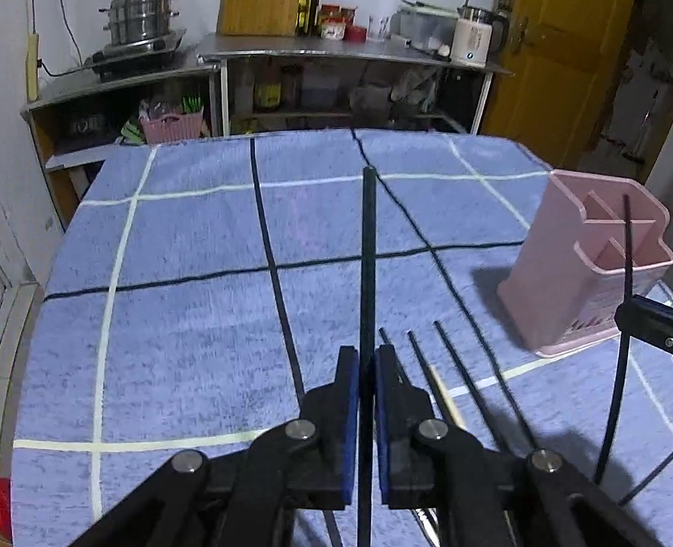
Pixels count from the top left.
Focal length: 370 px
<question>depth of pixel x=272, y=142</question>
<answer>About 0.526 meters</answer>
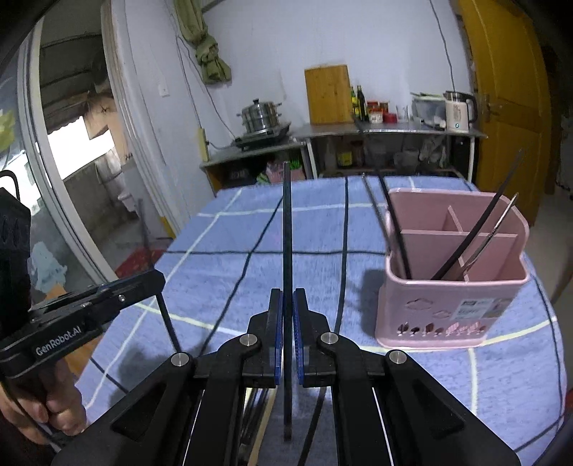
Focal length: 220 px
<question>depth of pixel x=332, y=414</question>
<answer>About 0.160 meters</answer>
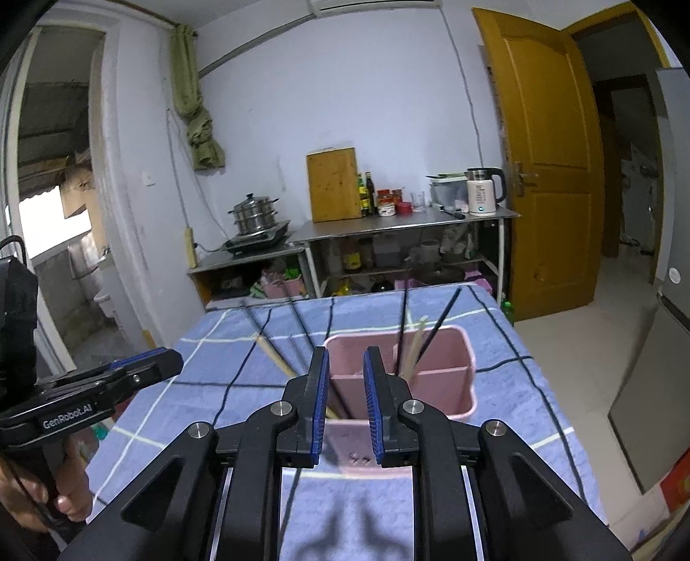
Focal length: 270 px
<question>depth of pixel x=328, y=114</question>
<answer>About 1.450 meters</answer>
